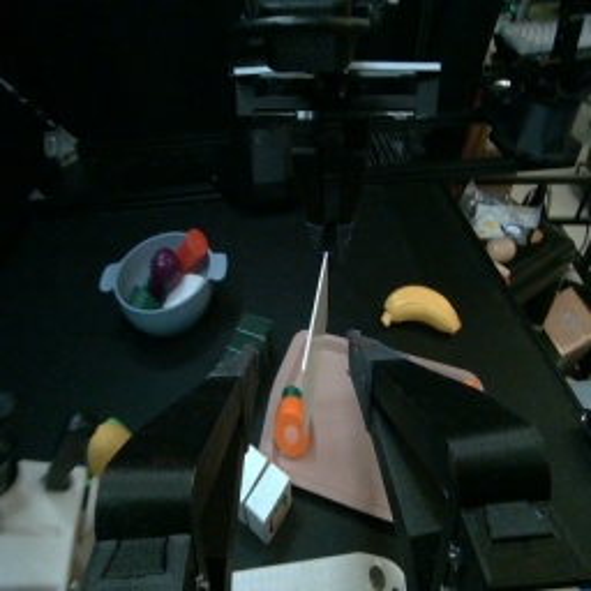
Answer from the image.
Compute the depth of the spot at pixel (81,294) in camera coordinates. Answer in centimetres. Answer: Estimated at 56.9 centimetres.
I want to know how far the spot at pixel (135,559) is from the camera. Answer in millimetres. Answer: The camera is 67 millimetres from the spot at pixel (135,559).
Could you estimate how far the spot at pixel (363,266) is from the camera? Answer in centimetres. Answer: It's about 59.8 centimetres away.
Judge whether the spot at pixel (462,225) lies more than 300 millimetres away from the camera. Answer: yes
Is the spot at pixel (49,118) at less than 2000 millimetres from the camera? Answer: yes
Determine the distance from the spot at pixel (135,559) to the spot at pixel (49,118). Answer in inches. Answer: The distance is about 39.6 inches.
